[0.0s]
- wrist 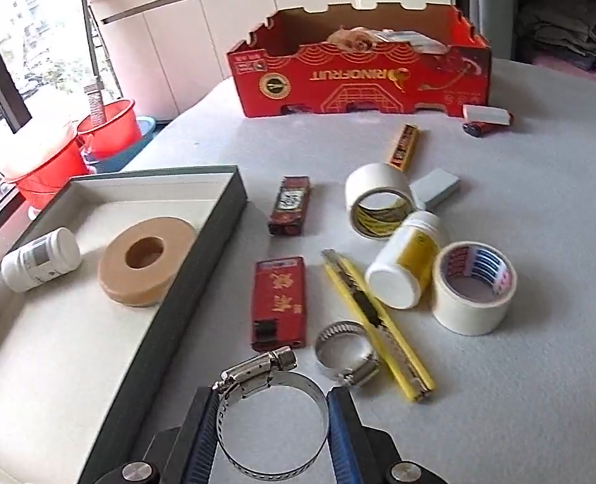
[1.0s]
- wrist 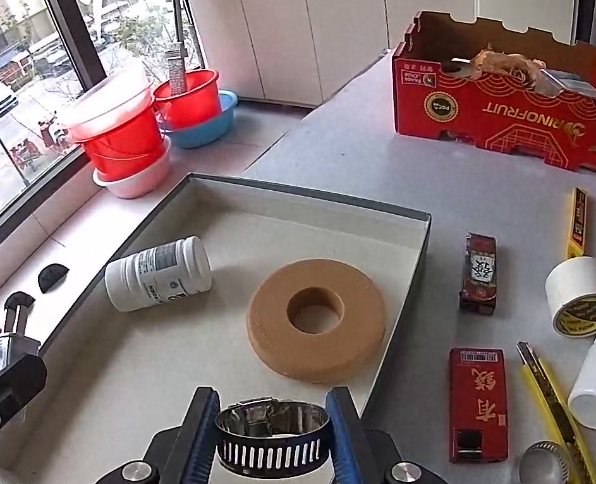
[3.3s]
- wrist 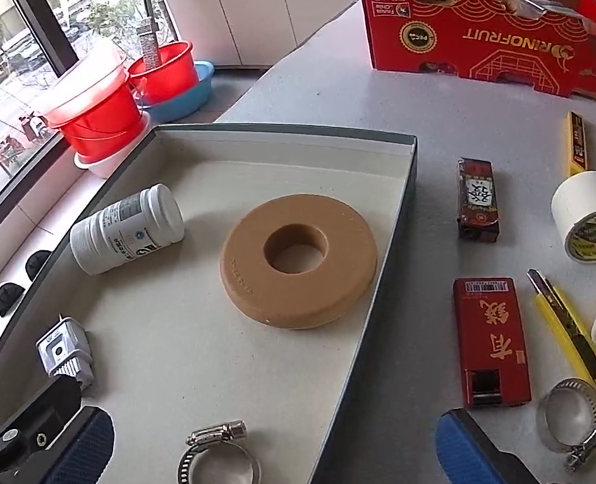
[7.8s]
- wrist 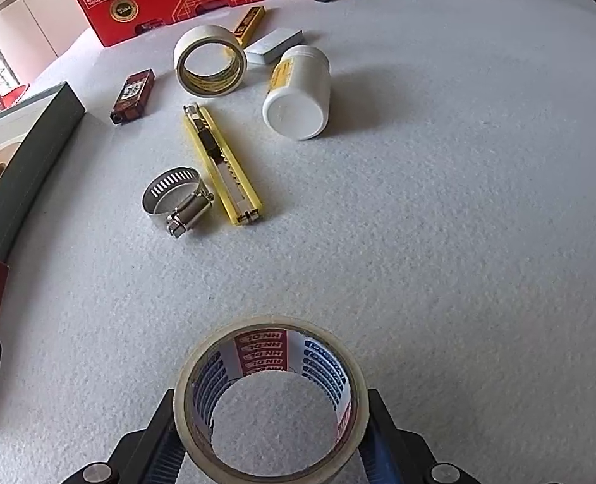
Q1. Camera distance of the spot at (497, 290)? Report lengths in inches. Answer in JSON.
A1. {"result_in": 5.7}

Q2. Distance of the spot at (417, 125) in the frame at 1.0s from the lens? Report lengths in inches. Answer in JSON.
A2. {"result_in": 14.9}

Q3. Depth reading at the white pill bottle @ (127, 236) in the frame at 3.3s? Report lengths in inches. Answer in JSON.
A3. {"result_in": 8.6}

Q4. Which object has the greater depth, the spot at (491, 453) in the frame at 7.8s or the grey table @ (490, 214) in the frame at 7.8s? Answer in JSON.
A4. {"result": "grey table @ (490, 214) in the frame at 7.8s"}

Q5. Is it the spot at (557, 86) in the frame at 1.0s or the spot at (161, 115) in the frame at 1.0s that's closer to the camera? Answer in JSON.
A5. {"result": "spot at (557, 86) in the frame at 1.0s"}

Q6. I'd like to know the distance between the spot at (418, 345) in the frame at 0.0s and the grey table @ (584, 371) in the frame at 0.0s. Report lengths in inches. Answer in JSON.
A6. {"result_in": 4.4}

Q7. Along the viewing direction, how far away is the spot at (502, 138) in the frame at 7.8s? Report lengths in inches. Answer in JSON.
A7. {"result_in": 7.7}

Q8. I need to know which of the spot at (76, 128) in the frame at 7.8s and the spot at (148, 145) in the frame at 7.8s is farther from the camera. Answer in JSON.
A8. {"result": "spot at (76, 128) in the frame at 7.8s"}

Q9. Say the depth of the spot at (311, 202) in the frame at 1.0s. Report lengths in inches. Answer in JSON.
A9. {"result_in": 11.5}

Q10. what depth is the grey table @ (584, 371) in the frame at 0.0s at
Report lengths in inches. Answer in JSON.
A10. {"result_in": 7.1}

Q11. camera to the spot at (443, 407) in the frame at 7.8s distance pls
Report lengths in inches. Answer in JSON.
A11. {"result_in": 4.8}

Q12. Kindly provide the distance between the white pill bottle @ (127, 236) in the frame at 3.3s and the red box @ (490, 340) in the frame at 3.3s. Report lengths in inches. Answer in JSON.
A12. {"result_in": 8.1}

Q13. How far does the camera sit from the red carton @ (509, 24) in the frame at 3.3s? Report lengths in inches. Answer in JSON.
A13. {"result_in": 10.6}

